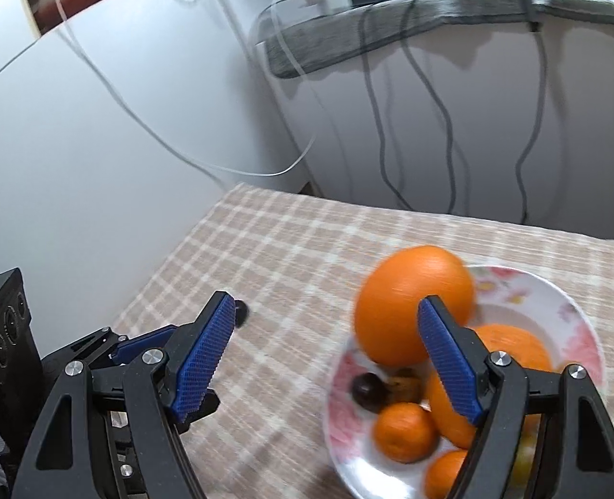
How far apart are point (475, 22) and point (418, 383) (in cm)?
36.2

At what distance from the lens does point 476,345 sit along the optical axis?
0.079 meters

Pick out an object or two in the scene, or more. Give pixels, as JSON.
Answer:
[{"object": "plate", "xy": [576, 316]}]

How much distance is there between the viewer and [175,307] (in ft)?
1.117

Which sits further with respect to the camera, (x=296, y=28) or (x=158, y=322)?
(x=296, y=28)

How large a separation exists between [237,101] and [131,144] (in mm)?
207

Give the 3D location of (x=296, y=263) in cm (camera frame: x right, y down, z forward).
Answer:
(-1.1, 1.5, 30.9)

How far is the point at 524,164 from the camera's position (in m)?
0.327

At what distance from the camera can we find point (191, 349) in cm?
8.2

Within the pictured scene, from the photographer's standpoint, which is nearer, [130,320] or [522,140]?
[522,140]

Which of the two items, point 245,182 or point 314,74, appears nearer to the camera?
point 314,74

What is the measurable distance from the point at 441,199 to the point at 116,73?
0.567 m

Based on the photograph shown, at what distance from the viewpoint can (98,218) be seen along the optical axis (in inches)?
13.27

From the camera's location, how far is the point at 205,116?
0.427 m

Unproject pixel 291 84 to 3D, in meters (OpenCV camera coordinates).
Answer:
(-0.031, -0.291, 0.463)

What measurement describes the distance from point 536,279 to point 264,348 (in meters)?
0.227

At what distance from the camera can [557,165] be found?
289 millimetres

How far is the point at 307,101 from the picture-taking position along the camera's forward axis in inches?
18.75
